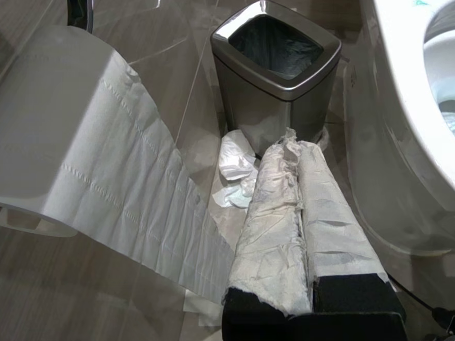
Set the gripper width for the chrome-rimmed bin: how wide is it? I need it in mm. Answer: 241 mm wide.
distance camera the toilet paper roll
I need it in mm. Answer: Somewhere near 155 mm.
